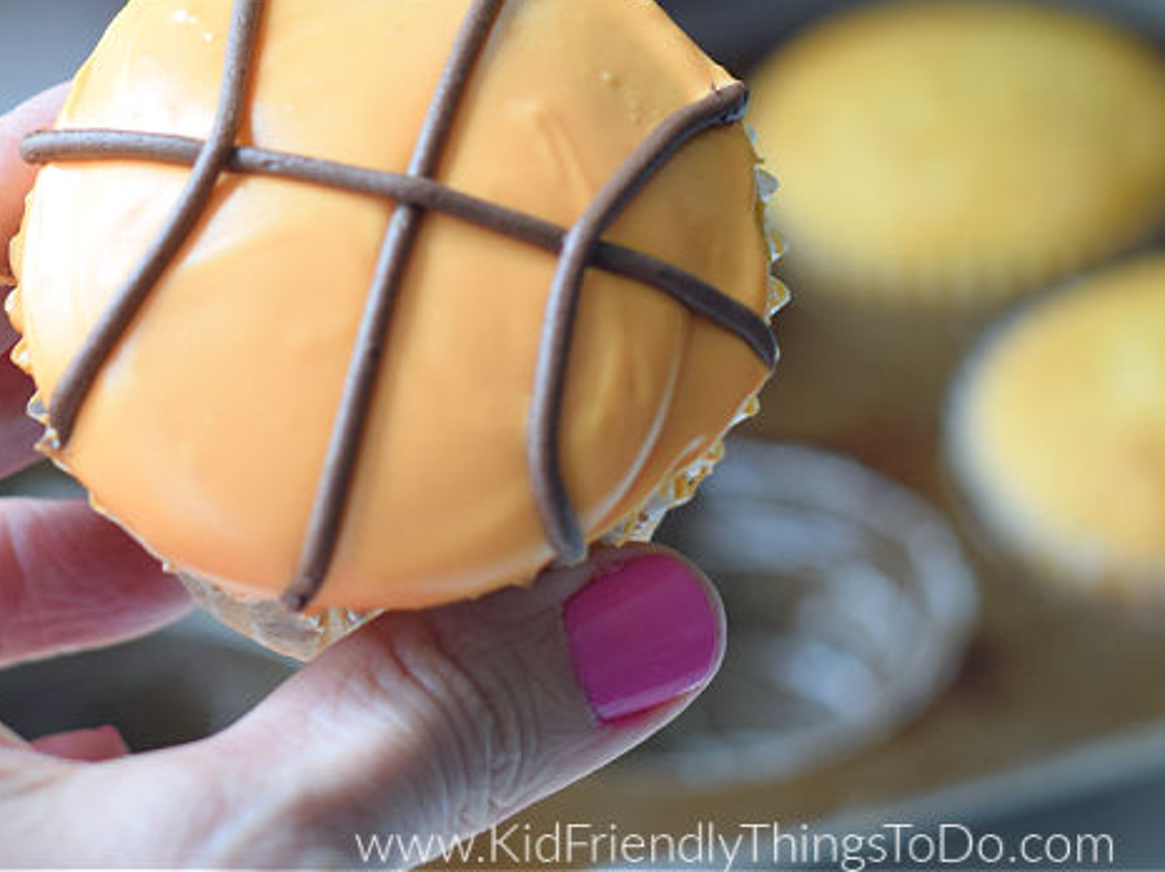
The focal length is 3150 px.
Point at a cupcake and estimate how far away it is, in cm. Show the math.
Location: (387, 274)
Edge pixels: (18, 357), (755, 184)
Apparent span = sqrt((755 - 18)^2 + (357 - 184)^2) = 757 px
Actual span: about 6.8 cm
Depth = focal length * actual span / apparent span = 3150 * 6.8 / 757 = 28.3 cm
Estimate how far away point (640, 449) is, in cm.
28.3
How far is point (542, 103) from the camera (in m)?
0.29
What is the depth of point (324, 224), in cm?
28.0
